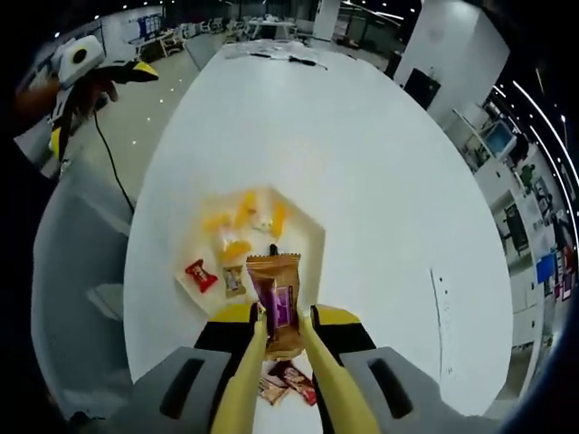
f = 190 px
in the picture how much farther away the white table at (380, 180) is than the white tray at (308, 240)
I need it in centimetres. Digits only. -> 10.5
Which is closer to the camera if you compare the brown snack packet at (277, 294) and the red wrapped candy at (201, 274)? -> brown snack packet
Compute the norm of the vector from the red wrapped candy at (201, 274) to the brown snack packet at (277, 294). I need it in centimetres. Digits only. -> 15.7
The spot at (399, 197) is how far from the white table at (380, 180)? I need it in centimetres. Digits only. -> 6.0
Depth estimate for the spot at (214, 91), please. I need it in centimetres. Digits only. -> 49.5
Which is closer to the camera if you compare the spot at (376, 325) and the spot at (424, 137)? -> spot at (376, 325)
